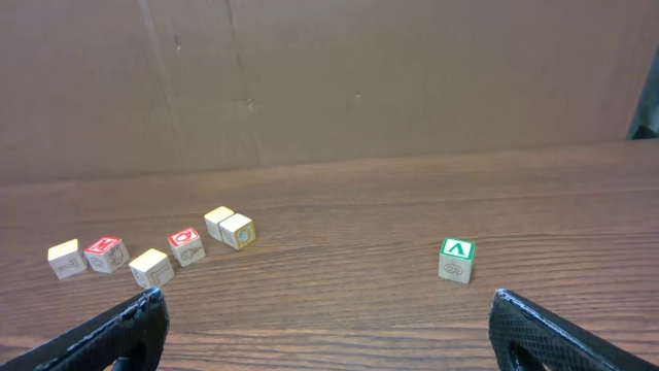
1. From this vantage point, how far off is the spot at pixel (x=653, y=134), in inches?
Approximately 22.8 inches
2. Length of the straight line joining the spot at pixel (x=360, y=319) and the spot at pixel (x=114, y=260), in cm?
Approximately 30.5 centimetres
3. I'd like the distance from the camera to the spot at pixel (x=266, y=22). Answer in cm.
Approximately 53.5 centimetres
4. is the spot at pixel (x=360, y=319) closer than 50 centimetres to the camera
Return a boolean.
True
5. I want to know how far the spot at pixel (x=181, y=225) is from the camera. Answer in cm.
Approximately 48.3 centimetres
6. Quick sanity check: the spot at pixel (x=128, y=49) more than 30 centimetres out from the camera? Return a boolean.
True
